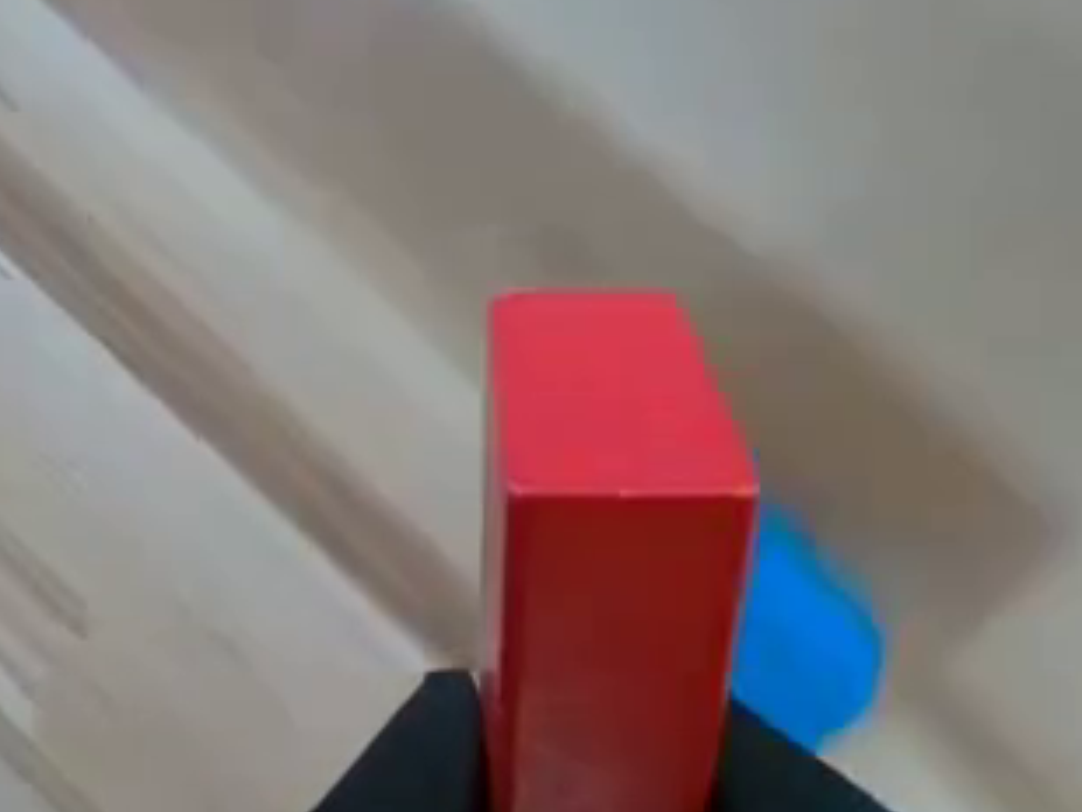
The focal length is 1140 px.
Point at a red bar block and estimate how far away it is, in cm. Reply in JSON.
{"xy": [621, 481], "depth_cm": 6.7}
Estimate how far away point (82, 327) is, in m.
0.214
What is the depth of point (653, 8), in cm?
16.0
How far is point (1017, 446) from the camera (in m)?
0.156
